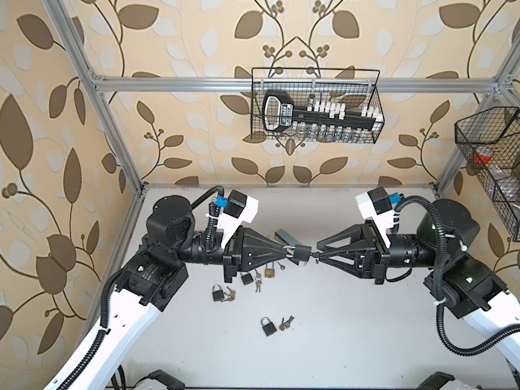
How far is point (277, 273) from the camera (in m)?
1.00
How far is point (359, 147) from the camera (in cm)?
113.4
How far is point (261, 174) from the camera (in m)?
1.24
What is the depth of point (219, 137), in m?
1.10
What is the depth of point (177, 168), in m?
1.21
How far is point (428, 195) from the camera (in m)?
1.20
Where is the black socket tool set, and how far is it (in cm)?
(279, 111), 85.8 cm
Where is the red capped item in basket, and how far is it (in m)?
(482, 155), 0.898 m
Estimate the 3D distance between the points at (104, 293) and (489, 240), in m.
1.09
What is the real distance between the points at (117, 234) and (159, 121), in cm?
43.8
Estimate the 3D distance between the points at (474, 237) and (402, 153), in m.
0.76
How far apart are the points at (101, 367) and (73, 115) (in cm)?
77.3
